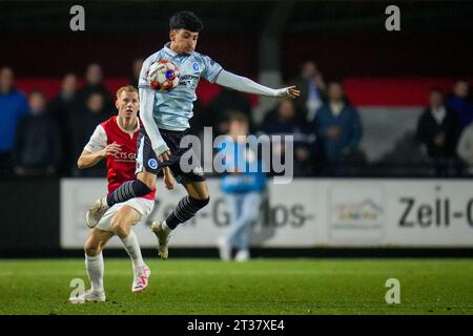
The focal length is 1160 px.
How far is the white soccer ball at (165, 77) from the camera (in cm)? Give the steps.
Edge pixels: (147, 75), (179, 75)
Actual size ~ 26.8 cm
Size in pixels = 179 - 147 = 32 px
Depth = focal length * actual size / size in pixels = 1160 * 26.8 / 32 = 971.5 cm
